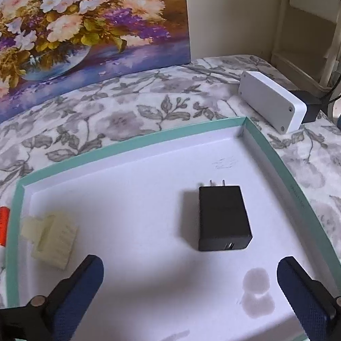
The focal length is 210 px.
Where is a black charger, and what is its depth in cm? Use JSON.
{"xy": [224, 218], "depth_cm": 16.3}
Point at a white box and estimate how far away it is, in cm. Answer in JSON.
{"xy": [273, 105], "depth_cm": 25.2}
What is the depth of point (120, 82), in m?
0.351
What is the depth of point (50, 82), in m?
0.321
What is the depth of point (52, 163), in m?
0.243
